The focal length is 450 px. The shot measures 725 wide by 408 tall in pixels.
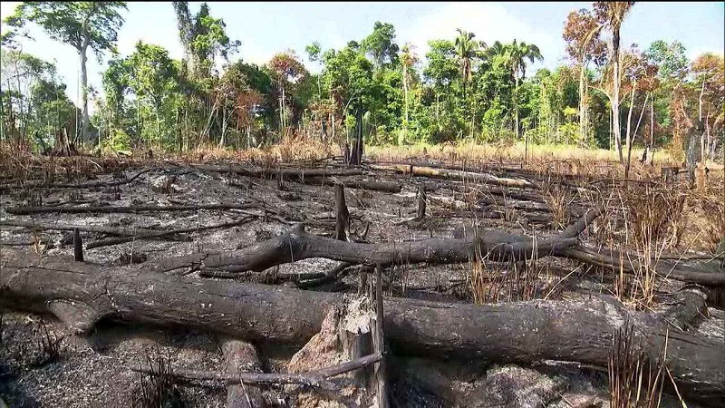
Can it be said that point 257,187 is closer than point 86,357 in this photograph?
No

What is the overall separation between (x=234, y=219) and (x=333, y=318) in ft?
8.06

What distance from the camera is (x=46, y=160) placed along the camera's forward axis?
541 cm

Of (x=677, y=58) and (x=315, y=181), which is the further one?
(x=677, y=58)

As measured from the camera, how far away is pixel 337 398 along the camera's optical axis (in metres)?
1.55

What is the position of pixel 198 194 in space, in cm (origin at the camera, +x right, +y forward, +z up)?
(-187, 510, 11)

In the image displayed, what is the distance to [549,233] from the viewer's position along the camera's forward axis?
384 centimetres

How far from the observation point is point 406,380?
176 centimetres

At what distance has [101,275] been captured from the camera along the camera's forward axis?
79.7 inches

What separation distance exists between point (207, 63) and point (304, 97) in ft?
39.6

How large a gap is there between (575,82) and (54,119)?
25.7 meters

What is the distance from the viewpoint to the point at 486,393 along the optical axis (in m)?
1.75

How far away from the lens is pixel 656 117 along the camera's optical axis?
28.6 metres

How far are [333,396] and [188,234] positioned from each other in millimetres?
2366

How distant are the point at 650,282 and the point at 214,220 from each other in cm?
325

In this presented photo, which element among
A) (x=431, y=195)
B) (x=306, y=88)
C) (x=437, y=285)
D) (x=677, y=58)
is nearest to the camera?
(x=437, y=285)

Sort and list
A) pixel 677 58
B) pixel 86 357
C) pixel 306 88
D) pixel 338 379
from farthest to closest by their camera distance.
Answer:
pixel 677 58
pixel 306 88
pixel 86 357
pixel 338 379

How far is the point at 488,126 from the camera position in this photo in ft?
84.0

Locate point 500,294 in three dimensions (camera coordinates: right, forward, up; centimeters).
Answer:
(74, 239, -48)

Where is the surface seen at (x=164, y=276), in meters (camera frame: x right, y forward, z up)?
(-0.88, 1.99, -0.33)

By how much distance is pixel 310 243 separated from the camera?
2.39 metres

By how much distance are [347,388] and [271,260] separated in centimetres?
91

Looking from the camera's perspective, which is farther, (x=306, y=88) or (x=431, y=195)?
(x=306, y=88)
